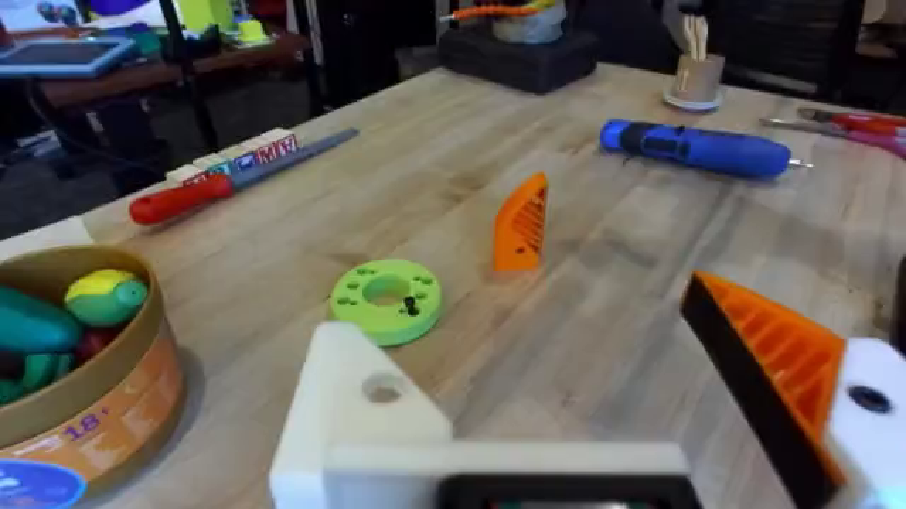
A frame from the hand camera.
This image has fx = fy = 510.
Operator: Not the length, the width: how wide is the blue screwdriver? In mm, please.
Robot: Best guess: 45 millimetres.
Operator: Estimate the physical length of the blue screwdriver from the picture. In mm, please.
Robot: 233 millimetres or so.
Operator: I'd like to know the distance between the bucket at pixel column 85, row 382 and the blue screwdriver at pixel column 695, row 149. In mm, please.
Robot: Looks like 601 millimetres.
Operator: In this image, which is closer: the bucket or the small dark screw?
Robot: The bucket, I think.
